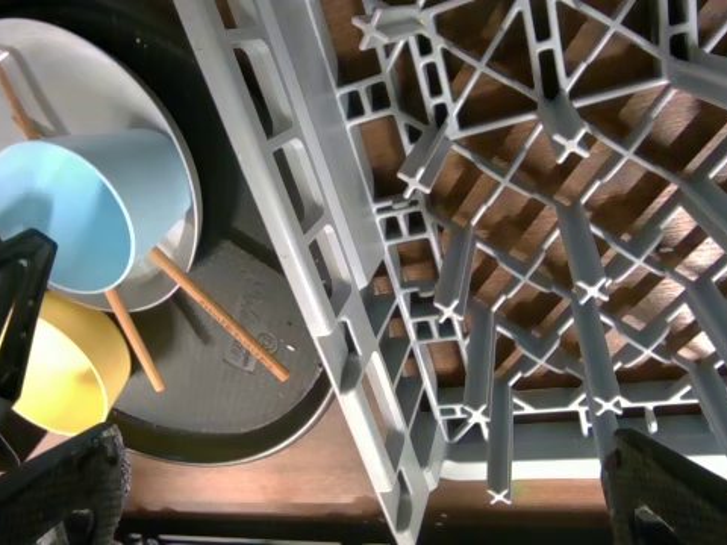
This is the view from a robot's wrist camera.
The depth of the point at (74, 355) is 412 mm.
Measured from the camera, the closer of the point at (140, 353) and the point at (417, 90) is the point at (417, 90).
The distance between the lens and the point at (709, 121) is 220 mm.
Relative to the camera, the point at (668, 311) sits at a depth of 257 mm.
